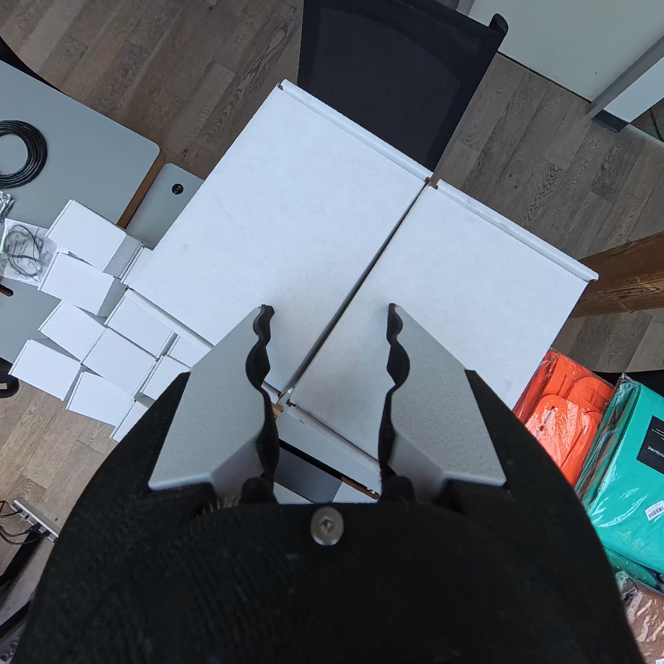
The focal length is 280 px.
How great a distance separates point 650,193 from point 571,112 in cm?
66.7

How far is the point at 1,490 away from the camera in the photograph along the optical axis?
59.34 inches

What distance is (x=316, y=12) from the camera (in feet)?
2.12

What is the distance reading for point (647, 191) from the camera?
5.410 feet

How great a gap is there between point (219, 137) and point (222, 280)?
75.57 inches

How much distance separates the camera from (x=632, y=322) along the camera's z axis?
1600mm

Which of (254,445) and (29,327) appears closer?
(254,445)

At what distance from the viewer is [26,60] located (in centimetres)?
161.7

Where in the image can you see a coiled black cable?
[21, 154]

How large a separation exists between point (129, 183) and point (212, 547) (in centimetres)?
107.8

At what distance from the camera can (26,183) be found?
81.7 cm

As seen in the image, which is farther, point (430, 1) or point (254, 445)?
point (430, 1)

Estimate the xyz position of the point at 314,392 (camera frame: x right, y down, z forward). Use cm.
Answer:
(-0.9, 3.2, 14.7)

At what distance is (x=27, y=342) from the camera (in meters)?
0.73

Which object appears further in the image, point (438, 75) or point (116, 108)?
point (116, 108)

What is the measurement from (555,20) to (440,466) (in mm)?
2447

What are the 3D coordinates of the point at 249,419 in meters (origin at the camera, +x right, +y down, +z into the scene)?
(-0.022, 0.024, 0.075)

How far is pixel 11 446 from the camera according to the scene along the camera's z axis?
1520mm
